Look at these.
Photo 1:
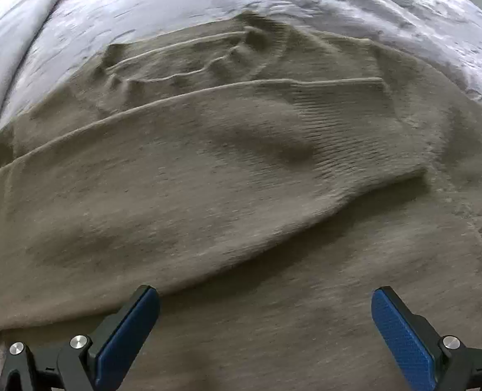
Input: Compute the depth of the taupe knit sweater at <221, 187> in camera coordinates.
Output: 6.1 in.
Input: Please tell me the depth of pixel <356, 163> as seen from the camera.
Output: 6.2 in.
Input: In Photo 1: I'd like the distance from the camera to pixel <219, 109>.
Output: 6.7 in.
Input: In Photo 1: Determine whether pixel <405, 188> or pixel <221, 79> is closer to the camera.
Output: Pixel <405, 188>.
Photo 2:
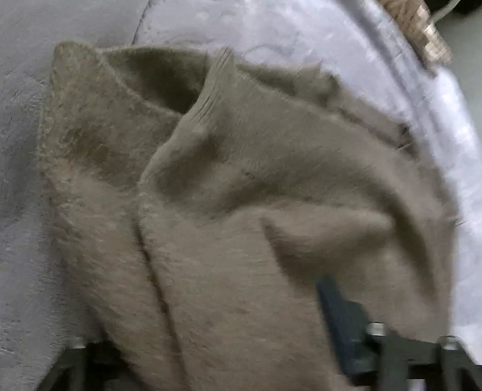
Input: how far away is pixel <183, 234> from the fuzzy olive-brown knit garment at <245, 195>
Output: 1.8 in.
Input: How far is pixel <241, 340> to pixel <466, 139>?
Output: 25.3 in.
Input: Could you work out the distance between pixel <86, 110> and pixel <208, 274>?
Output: 4.3 in.
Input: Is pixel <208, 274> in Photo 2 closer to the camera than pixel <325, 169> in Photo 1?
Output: Yes.
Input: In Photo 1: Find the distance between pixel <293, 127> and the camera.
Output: 6.5 in.
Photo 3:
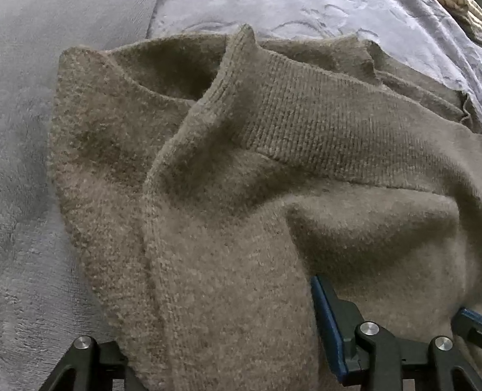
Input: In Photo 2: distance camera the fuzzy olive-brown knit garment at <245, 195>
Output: 6.0 in.
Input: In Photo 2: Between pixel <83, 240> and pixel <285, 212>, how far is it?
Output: 4.6 in.
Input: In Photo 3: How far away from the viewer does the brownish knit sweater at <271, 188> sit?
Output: 4.6 in.
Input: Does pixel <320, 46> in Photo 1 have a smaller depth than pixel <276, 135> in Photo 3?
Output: No.
